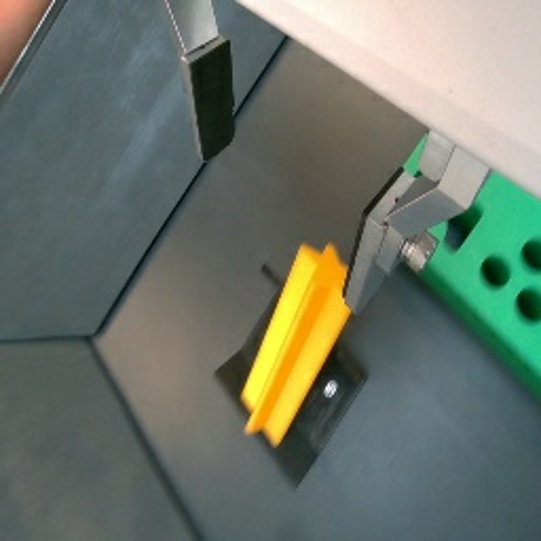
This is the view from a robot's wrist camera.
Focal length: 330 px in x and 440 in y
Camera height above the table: 36.5 cm
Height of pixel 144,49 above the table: 8.7 cm
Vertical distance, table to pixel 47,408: 5.4 cm
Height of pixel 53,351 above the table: 3.2 cm
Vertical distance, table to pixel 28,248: 8.3 cm
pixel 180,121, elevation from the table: 3.9 cm
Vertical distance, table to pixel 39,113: 12.2 cm
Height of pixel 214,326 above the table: 0.0 cm
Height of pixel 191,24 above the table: 27.7 cm
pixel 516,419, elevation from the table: 0.0 cm
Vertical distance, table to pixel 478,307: 4.9 cm
